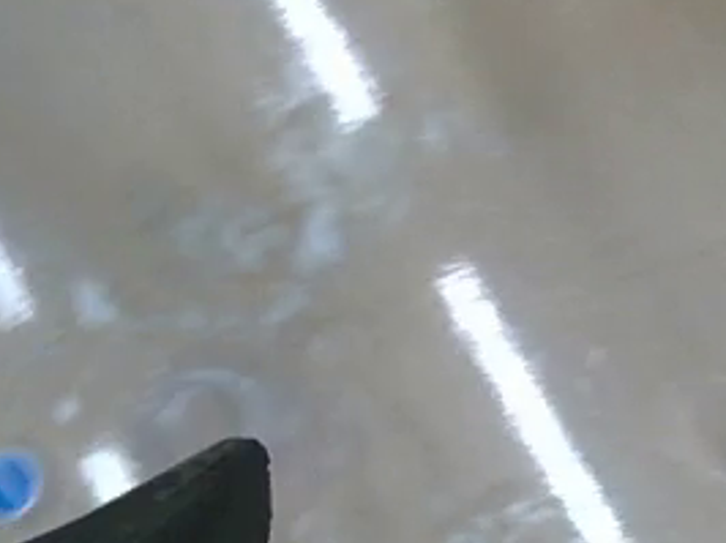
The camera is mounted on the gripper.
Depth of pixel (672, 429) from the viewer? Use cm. Somewhere near 48.7 cm.
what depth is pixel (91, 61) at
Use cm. Around 51.7 cm.
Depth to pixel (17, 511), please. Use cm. It's 49.4 cm away.
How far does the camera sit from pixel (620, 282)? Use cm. Depth: 49.6 cm.
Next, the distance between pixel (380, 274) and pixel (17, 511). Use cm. Straight line: 18.7 cm.
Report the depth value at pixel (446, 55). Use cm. Looks like 51.1 cm.
